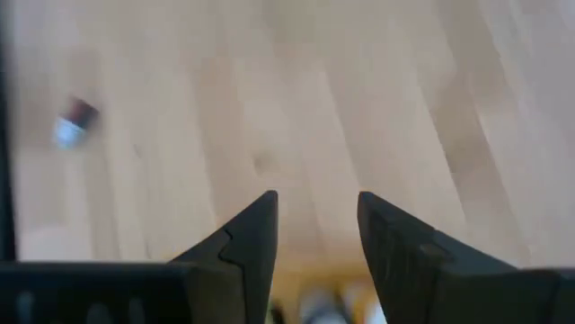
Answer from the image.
i need the depth for the spot at pixel 181,49
(in cm) Digits only. 31.0
Give the depth of the spot at pixel 418,22 relative to the camera. (in cm) Digits only. 32.2
Based on this photo, what's the distance between the spot at pixel 181,49 and the spot at pixel 61,233? (in cm) Digits only. 21.1
The spot at pixel 535,102 is how far from the spot at pixel 484,248? (in cm) Digits only. 16.7
